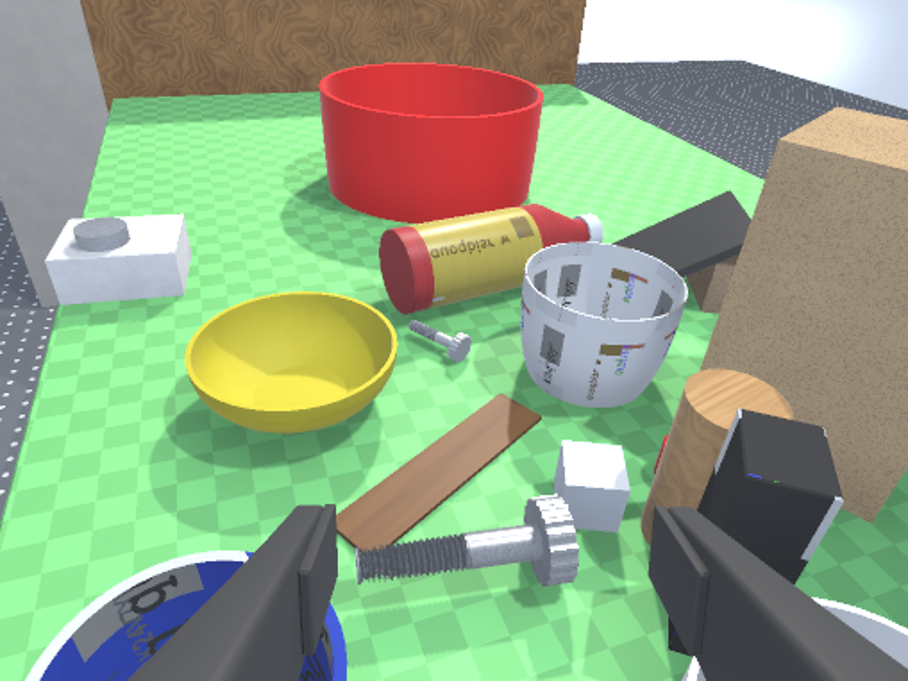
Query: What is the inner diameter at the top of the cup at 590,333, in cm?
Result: 9.6 centimetres
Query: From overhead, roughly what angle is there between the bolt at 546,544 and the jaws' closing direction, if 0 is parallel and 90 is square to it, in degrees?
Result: 11 degrees
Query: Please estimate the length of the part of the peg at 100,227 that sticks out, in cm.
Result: 1.1 centimetres
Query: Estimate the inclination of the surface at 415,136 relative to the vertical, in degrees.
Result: 0 degrees
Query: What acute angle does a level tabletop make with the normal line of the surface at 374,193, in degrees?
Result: 3 degrees
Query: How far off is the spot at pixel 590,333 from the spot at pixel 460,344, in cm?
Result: 9.5 centimetres
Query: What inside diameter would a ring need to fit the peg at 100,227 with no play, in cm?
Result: 3.5 centimetres
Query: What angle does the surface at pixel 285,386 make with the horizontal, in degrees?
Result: 0 degrees
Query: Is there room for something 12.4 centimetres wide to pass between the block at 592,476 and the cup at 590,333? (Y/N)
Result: N
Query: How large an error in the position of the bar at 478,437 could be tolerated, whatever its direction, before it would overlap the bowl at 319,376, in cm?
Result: 3.8 centimetres
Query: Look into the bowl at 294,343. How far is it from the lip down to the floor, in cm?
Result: 3.7 centimetres
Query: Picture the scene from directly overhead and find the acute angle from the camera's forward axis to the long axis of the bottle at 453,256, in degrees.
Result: 59 degrees
